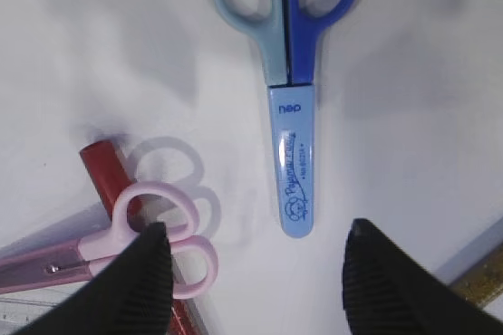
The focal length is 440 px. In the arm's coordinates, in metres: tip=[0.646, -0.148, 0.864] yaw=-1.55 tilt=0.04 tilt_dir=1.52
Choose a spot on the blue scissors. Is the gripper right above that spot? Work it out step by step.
Blue scissors: at (286, 35)
Spot straight below the gripper: (258, 133)
Gap right in the image ≈ 0.011 m
Gap up in the image ≈ 0.041 m
Image right, in the arm's axes = (cos(yaw), sin(yaw)) = (cos(-1.55), sin(-1.55)) = (0.021, -1.000)
Image up, in the arm's axes = (-sin(yaw), cos(yaw)) = (1.000, 0.021)
Move = gap right · image right + gap up · image up = 0.011 · (0.021, -1.000) + 0.041 · (1.000, 0.021) = (0.041, -0.010) m
Target = tip + move = (0.646, -0.148) + (0.041, -0.010) = (0.687, -0.158) m
Length of the move = √(0.041² + (-0.010)²) = 0.042 m
Lined up (within 0.02 m)? 0.042 ≥ 0.02, so no
